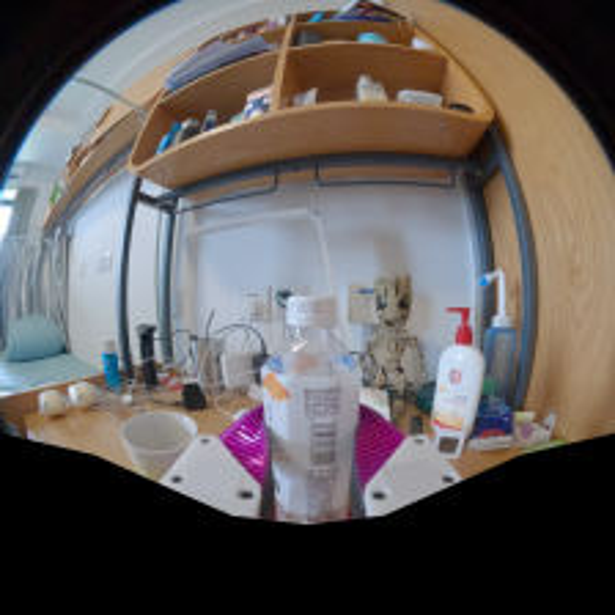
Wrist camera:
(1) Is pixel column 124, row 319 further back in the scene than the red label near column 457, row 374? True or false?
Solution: true
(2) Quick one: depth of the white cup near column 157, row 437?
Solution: 0.20 m
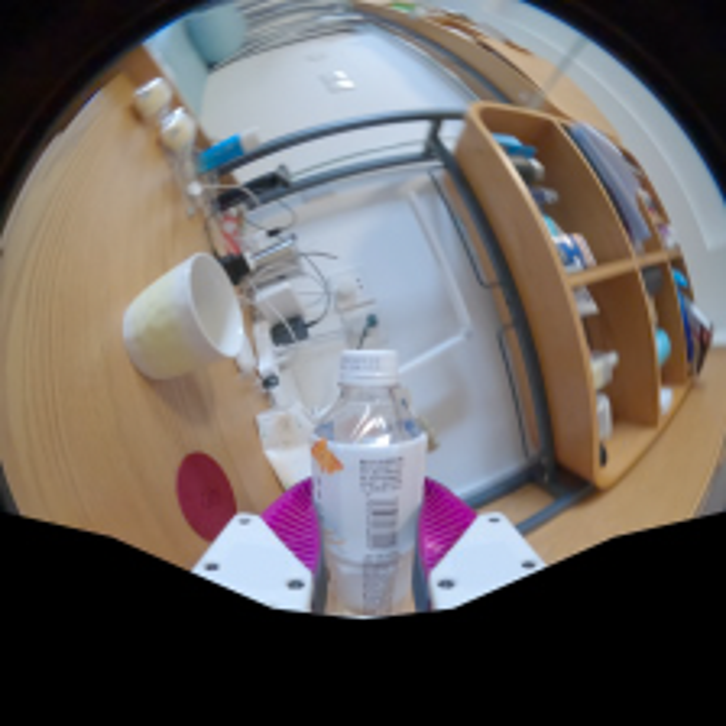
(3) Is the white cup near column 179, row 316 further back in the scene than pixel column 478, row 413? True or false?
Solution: false
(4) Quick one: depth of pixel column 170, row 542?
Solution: 0.13 m
